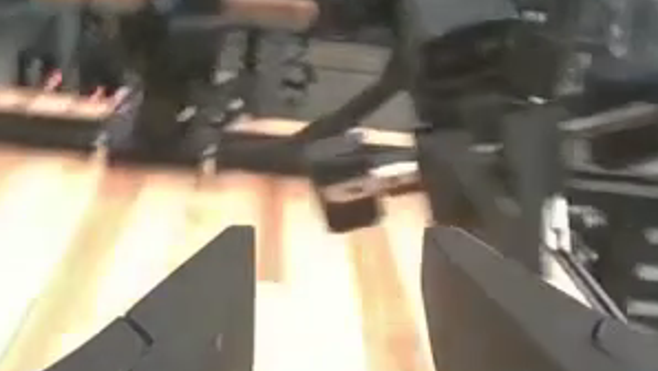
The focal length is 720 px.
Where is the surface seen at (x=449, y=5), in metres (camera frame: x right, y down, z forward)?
(0.058, -0.088, 0.348)

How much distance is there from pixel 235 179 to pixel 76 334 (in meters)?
0.30

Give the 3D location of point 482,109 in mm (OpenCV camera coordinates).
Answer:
(77, -39, 367)

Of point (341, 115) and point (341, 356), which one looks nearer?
point (341, 356)

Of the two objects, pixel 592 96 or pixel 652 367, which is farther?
pixel 592 96

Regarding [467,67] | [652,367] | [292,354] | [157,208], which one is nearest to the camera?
[652,367]

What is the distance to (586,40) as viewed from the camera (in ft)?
1.16

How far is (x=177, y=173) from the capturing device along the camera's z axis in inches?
27.69

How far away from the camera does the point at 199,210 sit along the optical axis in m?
0.63

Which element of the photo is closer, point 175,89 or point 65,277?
point 65,277

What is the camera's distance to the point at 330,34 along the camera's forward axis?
475mm

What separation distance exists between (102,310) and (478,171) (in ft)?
0.88

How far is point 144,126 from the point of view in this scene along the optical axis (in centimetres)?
70.8

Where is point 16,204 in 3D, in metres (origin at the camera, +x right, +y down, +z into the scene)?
(-0.265, 0.016, 0.589)

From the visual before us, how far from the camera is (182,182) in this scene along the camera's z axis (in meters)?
0.69

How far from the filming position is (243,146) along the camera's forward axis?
28.79 inches

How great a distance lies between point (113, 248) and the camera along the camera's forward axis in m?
0.55

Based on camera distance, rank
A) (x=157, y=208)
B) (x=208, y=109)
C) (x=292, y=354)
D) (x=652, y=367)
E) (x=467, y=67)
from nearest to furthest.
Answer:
1. (x=652, y=367)
2. (x=467, y=67)
3. (x=292, y=354)
4. (x=157, y=208)
5. (x=208, y=109)

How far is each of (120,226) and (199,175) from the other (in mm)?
142

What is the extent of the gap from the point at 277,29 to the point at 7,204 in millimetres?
1358

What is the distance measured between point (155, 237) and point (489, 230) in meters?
0.32

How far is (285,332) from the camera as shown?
479 mm

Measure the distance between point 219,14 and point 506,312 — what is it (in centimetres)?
62.6
